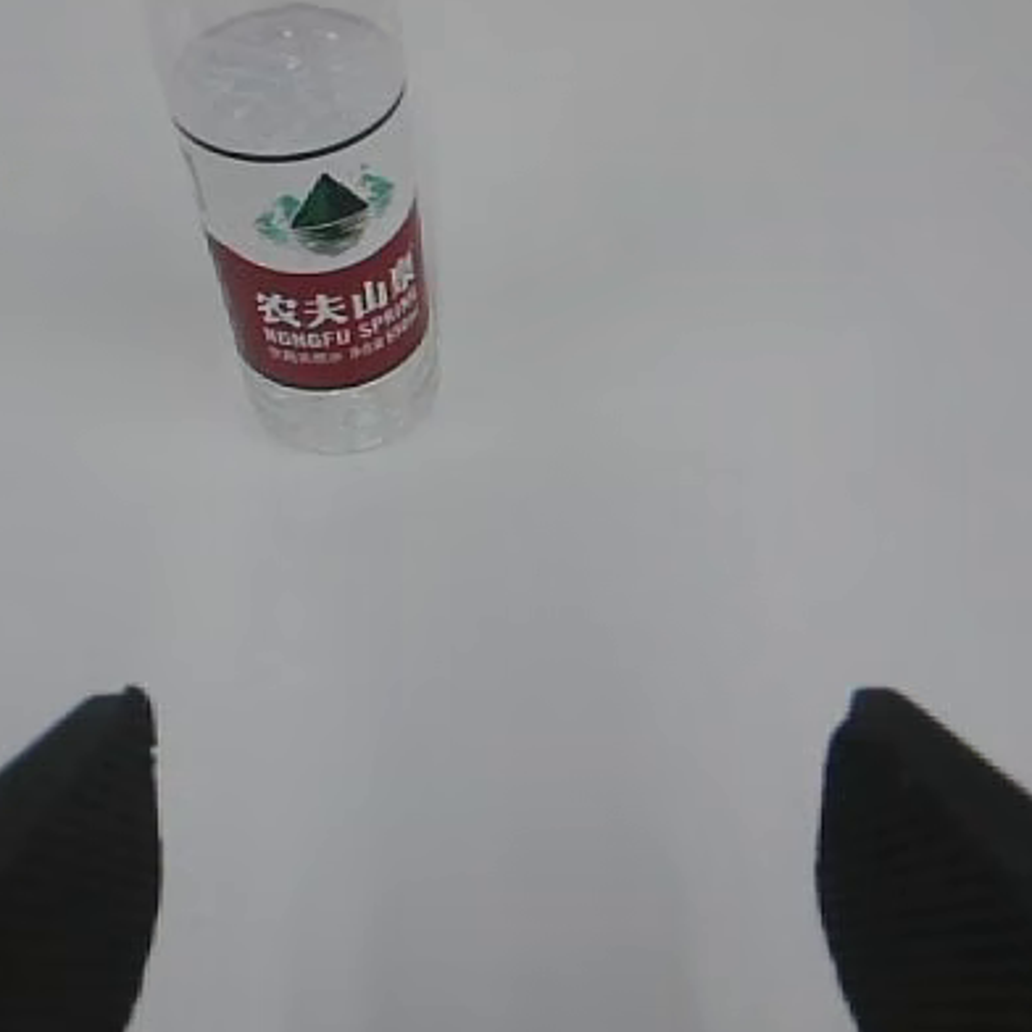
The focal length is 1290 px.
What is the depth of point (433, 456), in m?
0.414
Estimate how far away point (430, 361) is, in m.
0.413
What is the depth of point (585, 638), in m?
0.374
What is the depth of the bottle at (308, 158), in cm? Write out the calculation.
Real size ≈ 5.6 cm
Edge pixels: (194, 174), (410, 144)
Size in the image = √((410 - 194)² + (174 - 144)²) = 218 px
Distance from the camera = focal length × real size / size in the image = 1290 × 5.6 / 218 = 33.1 cm
